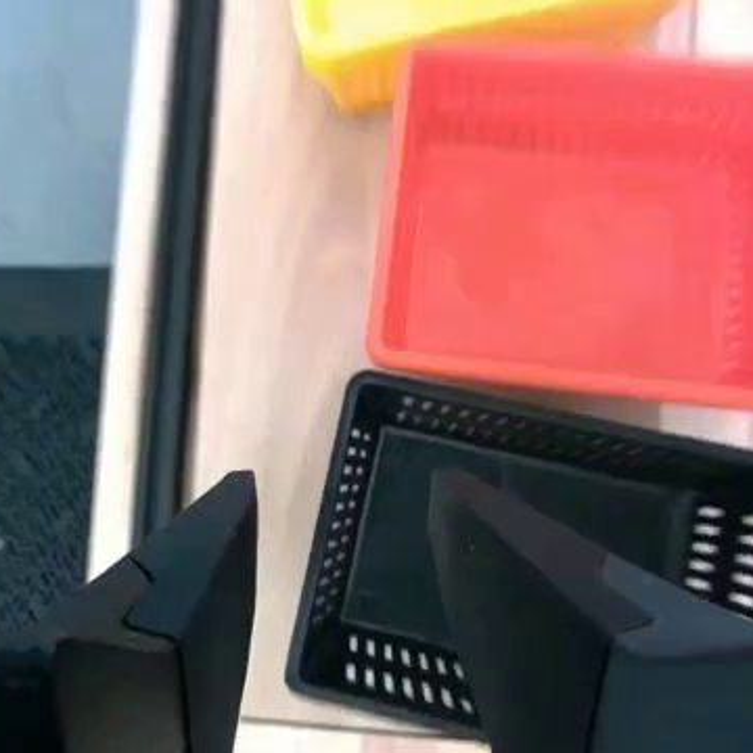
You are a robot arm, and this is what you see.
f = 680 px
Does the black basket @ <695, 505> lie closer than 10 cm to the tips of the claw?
no
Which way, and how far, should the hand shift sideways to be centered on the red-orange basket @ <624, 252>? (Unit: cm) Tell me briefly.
Should be 13.2 cm right.
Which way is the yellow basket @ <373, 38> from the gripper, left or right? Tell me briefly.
Going by the photo, right.
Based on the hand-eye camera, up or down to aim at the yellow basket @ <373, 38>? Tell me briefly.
Up, in its own frame.
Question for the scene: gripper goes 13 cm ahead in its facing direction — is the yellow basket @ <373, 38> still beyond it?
yes
